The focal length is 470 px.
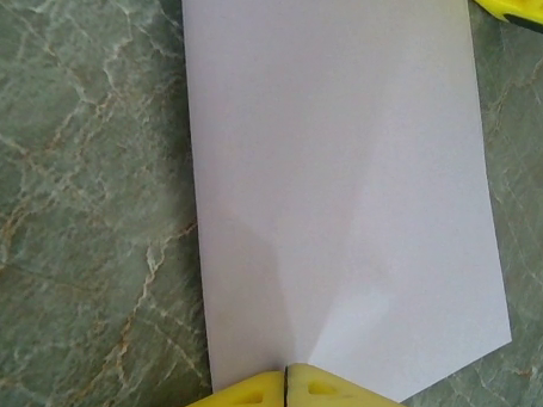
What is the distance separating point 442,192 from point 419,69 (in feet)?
0.11

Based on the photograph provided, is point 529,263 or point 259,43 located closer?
point 259,43

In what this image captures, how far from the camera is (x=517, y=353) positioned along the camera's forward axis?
0.15 m

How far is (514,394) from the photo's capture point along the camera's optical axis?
5.83 inches

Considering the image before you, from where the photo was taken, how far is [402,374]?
4.53 inches

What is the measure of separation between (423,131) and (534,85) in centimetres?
6.5

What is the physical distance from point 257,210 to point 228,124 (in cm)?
1.7

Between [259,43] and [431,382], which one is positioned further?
[431,382]

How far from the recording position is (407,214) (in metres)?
0.12

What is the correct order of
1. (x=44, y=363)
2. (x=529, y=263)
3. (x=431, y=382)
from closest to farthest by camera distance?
(x=44, y=363)
(x=431, y=382)
(x=529, y=263)

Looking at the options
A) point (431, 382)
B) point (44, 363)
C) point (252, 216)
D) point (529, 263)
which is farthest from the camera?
point (529, 263)

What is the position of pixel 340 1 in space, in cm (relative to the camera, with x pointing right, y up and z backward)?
(1.6, 4.5, -10.5)

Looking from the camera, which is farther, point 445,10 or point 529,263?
point 529,263

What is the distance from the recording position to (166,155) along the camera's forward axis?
3.18 inches

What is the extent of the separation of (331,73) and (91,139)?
5.4cm

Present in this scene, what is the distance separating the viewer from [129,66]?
7.7 centimetres

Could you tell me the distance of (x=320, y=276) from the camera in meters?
0.10

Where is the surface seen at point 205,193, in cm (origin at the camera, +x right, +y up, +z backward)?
(-1.2, 0.2, -8.5)

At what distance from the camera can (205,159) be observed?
0.278ft

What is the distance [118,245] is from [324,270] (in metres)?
0.04

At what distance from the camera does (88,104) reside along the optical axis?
7.4cm

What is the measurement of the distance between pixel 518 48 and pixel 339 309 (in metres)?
0.11

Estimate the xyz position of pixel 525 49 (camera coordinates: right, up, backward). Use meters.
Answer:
(0.085, 0.051, -0.154)
